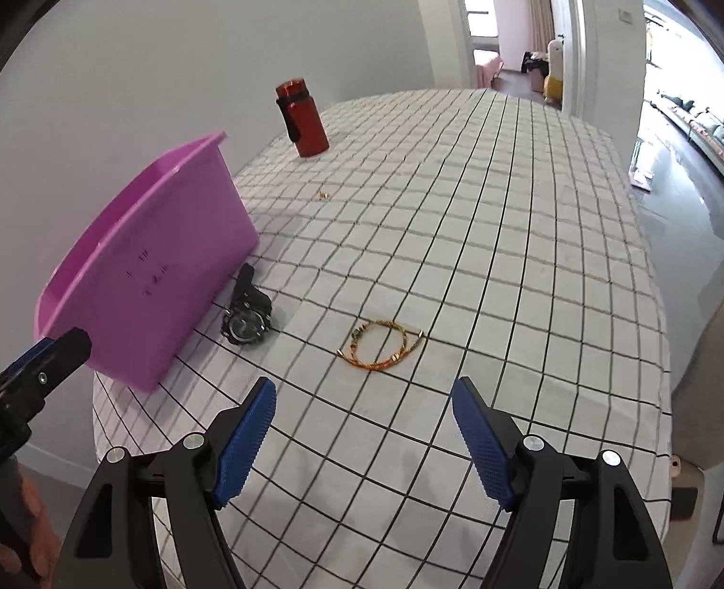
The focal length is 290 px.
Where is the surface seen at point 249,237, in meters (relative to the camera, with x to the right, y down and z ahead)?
(-0.172, -0.090, 0.421)

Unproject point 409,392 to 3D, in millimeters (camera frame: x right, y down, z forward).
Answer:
(42, 87, 250)

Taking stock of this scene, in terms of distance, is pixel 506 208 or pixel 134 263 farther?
pixel 506 208

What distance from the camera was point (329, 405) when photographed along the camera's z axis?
0.259 meters

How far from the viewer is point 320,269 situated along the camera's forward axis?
14.60 inches

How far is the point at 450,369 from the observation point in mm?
254

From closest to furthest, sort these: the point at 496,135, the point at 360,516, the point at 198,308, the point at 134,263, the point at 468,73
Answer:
the point at 360,516, the point at 134,263, the point at 198,308, the point at 496,135, the point at 468,73

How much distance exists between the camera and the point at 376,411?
0.806ft

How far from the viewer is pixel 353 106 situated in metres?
0.817

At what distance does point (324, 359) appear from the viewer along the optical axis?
29.0cm

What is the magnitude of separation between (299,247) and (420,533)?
1.225 ft

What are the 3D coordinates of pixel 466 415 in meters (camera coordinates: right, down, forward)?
(0.039, 0.045, 0.098)

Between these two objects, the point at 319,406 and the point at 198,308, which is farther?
the point at 198,308

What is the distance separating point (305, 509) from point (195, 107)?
0.776 metres

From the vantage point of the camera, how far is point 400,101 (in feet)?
2.485

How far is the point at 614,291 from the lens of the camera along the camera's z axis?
0.821 ft

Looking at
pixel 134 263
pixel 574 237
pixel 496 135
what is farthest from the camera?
pixel 496 135

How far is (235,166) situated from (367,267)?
55.5cm

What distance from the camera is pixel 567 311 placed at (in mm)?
255

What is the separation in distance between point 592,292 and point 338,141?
23.76 inches

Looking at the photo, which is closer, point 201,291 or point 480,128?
point 201,291

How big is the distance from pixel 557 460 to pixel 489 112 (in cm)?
80.8

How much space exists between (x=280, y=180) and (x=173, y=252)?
33.3 centimetres
